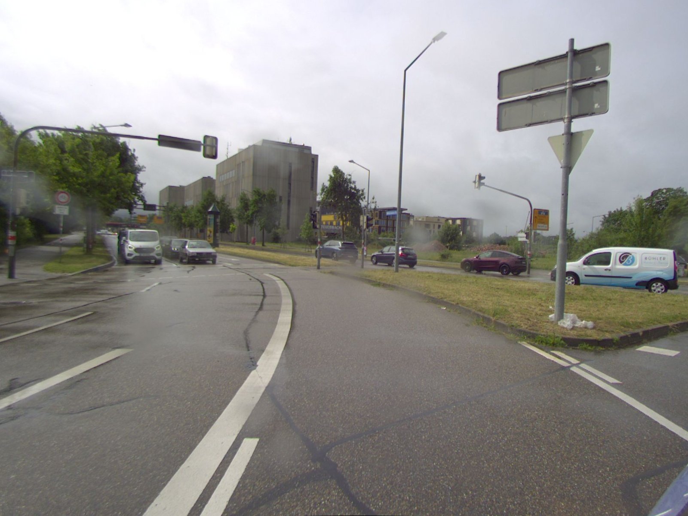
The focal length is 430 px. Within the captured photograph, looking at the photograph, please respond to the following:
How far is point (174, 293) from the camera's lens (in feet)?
41.0

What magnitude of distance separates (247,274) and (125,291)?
6.47 m

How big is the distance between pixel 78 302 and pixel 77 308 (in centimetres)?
120

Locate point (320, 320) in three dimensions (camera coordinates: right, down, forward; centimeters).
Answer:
(-46, 117, 835)

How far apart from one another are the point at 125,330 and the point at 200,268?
15.7 meters

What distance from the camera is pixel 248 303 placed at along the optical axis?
1066 centimetres

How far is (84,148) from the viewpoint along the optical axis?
1376 inches

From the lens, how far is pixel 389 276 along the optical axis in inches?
654

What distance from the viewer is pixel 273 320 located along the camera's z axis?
27.2 feet

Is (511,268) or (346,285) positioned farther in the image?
(511,268)

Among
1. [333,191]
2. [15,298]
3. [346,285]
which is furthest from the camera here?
[333,191]

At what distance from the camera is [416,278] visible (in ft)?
52.8

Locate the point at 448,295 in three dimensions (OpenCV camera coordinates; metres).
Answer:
(2.69, 0.93, 10.93)

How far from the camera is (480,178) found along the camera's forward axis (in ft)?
86.7

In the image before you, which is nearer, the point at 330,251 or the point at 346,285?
the point at 346,285

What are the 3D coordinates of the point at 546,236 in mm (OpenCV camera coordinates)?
(14947, -1531, 30882)

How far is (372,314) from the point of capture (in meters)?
9.13

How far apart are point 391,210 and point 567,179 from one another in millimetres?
13705

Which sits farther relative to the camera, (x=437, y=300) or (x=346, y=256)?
(x=346, y=256)

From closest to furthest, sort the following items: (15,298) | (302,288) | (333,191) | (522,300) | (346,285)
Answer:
(522,300) → (15,298) → (302,288) → (346,285) → (333,191)

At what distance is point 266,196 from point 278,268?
180ft

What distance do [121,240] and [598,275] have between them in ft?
82.4

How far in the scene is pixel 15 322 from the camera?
7844 millimetres
